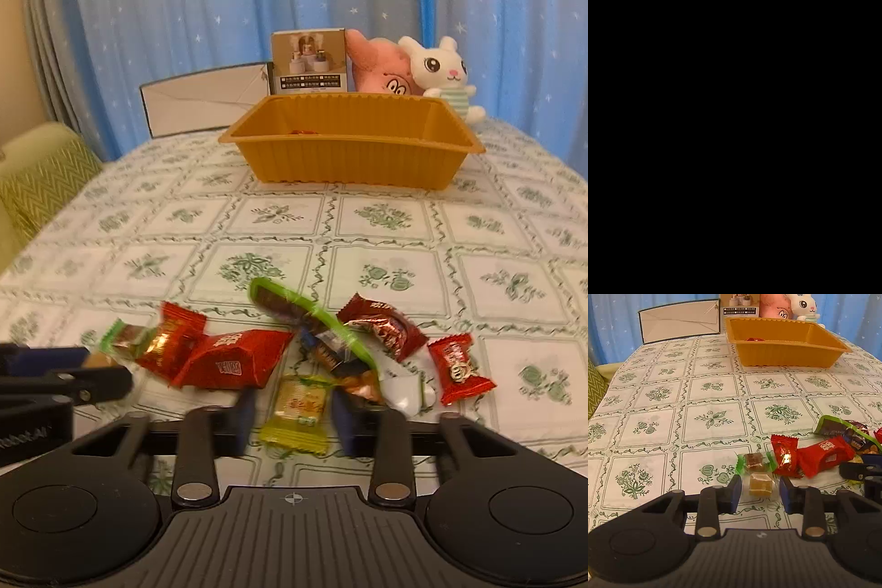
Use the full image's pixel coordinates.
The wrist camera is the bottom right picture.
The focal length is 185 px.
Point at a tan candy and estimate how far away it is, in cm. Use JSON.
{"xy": [760, 488], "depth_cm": 15.9}
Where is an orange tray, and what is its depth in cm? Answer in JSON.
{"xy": [785, 357], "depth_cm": 35.6}
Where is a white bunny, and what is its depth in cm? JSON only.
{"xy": [803, 304], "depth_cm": 51.6}
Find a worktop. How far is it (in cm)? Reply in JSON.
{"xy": [655, 416], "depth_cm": 24.5}
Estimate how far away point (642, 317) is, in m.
0.411
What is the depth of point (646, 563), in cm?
3.8
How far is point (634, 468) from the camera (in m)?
0.180
